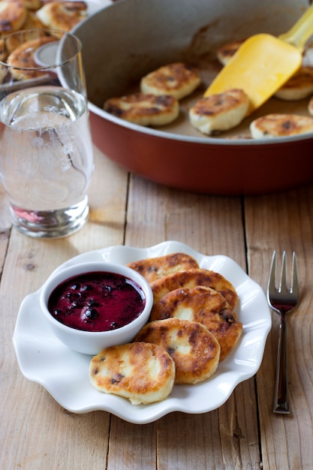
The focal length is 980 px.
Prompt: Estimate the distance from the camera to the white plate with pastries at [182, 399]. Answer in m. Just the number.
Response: 0.718

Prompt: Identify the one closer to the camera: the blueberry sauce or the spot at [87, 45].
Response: blueberry sauce

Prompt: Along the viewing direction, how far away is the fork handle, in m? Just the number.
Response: 0.762

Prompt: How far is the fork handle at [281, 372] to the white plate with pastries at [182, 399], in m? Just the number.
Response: 0.091

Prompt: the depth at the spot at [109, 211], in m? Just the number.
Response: 0.966

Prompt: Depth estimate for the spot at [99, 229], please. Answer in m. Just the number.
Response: 0.940

